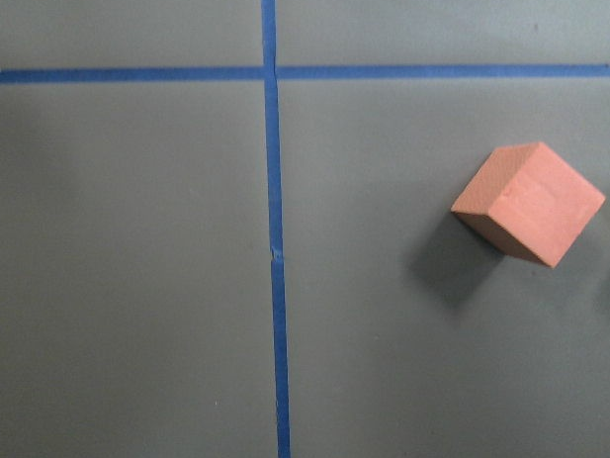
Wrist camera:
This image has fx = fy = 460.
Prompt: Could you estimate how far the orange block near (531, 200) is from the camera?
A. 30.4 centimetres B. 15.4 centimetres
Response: A. 30.4 centimetres

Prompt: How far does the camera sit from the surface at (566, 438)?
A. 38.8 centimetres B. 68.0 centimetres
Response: A. 38.8 centimetres

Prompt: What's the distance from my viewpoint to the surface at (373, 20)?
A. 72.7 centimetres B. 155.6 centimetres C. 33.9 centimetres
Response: C. 33.9 centimetres

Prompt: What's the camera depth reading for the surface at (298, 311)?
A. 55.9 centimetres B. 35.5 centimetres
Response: B. 35.5 centimetres

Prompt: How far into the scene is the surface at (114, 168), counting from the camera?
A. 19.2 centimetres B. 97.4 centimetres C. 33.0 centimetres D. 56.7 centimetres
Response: C. 33.0 centimetres

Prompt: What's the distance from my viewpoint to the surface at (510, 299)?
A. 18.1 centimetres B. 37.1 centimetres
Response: B. 37.1 centimetres

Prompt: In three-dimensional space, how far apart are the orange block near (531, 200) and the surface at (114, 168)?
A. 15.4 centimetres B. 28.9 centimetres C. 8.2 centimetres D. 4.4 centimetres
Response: B. 28.9 centimetres

